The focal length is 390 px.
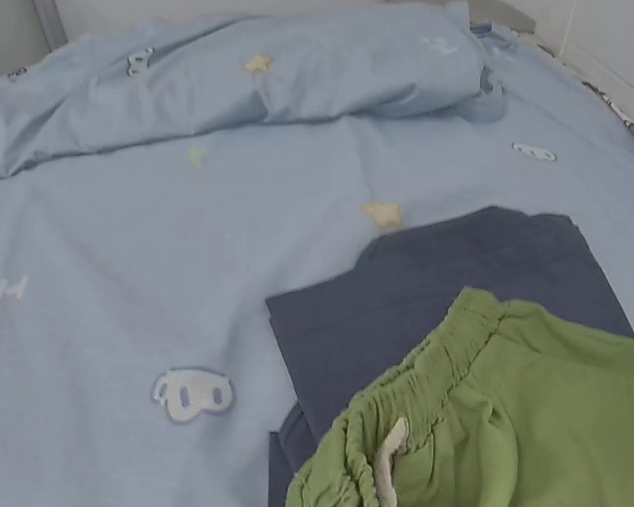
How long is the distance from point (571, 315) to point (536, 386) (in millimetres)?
90

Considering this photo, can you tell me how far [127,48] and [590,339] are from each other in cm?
66.7

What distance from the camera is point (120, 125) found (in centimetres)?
45.7

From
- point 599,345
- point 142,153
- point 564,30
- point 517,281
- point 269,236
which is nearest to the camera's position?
point 599,345

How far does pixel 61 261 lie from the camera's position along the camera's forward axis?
315 millimetres

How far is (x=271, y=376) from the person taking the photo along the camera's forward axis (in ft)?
0.735

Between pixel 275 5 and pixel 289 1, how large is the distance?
47 mm

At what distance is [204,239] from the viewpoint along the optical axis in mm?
319

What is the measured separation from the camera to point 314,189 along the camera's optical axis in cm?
36.1

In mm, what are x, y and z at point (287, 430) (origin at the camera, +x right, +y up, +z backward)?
(-17, -94, -197)

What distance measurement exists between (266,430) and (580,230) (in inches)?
11.67

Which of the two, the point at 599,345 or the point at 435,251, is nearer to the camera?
the point at 599,345

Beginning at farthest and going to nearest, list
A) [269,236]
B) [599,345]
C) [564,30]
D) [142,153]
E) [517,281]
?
[564,30]
[142,153]
[269,236]
[517,281]
[599,345]

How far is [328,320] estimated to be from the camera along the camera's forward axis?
9.64 inches

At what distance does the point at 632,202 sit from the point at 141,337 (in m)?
0.481

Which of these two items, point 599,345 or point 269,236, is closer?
point 599,345

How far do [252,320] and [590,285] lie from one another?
0.249 metres

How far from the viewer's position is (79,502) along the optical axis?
169 mm

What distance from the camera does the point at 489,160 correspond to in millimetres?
400

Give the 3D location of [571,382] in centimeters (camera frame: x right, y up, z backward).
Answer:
(13.7, -6.3, -17.9)

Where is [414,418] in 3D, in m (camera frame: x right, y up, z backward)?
(0.043, -0.070, -0.158)

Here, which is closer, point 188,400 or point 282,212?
point 188,400

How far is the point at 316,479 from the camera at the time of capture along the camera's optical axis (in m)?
0.124
